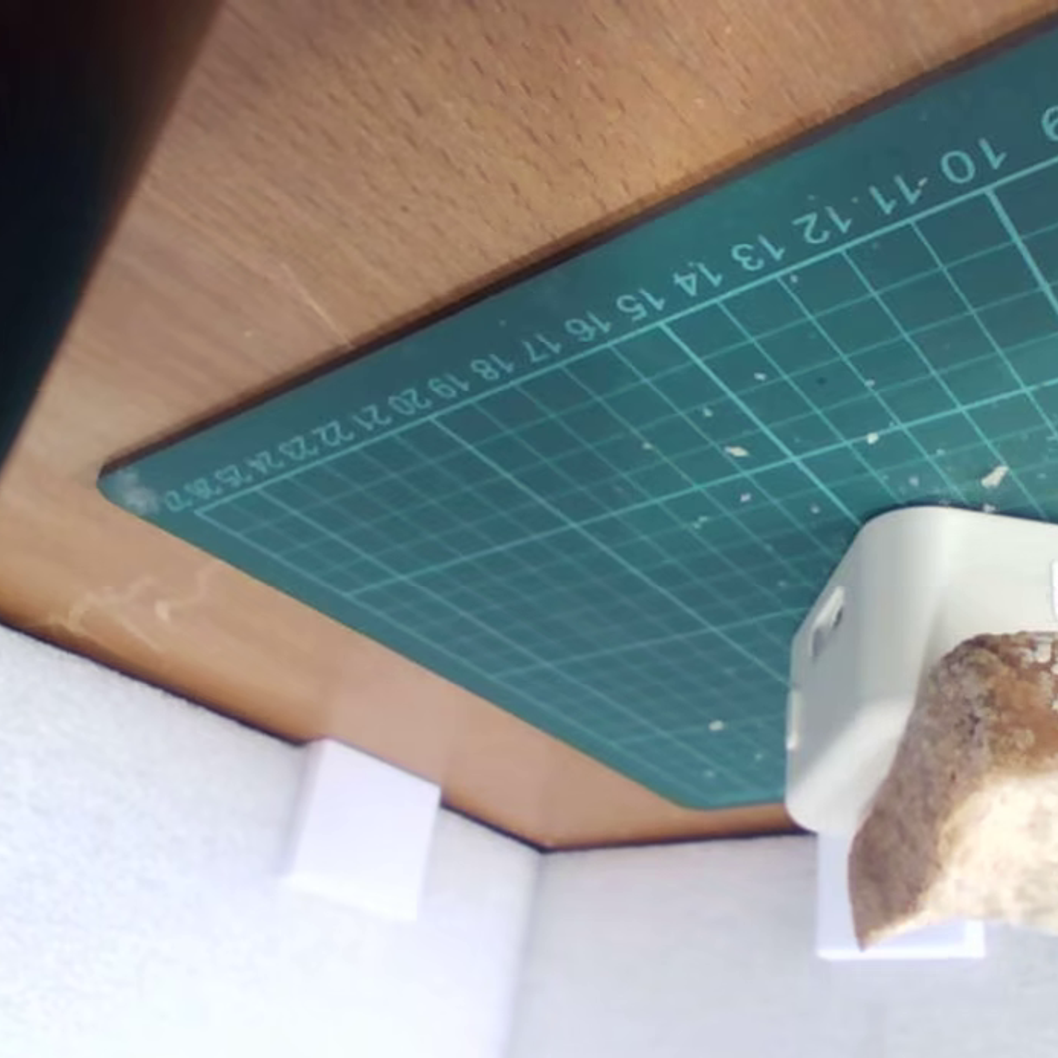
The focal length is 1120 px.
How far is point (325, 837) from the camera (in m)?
0.49
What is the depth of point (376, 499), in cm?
30.9
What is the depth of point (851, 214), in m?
0.20
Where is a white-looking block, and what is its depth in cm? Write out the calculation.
Pixel: (367, 803)
Opposite edges: (344, 903), (374, 760)
Size in pixels = √((374 − 344)² + (903 − 760)²) = 146 px
True size ≈ 6.2 cm
Distance from the camera = focal length × true size ÷ size in pixels = 1120 × 6.2 ÷ 146 = 47.6 cm
